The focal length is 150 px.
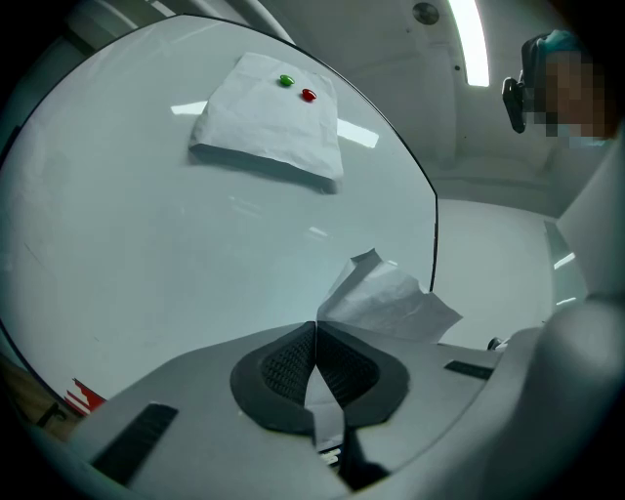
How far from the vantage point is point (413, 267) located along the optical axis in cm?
33.0

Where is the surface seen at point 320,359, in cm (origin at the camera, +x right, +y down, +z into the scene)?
(0.5, 8.2, 9.4)

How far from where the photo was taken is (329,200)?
20.7 centimetres

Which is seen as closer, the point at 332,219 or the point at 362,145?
the point at 332,219

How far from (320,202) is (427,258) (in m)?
0.399

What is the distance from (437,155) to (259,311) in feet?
8.665

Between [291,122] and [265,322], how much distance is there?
0.897 feet

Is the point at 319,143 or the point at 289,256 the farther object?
the point at 319,143

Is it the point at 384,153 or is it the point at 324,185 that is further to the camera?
the point at 384,153

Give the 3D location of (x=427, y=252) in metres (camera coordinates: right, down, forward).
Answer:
(0.350, 0.010, 0.390)

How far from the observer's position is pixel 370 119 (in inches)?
11.81

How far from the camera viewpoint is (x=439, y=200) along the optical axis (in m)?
1.343

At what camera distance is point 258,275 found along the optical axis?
151 mm

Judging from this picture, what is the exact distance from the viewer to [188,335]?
10.9 cm

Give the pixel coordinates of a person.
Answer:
(575, 88)

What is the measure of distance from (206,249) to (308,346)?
12.7 cm

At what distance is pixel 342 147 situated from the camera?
0.756 ft

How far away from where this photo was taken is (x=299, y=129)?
184 millimetres
